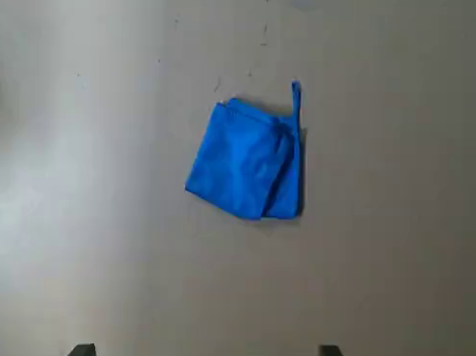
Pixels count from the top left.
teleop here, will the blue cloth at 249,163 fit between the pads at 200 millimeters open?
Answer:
yep
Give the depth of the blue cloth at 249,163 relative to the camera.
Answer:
20.3 inches
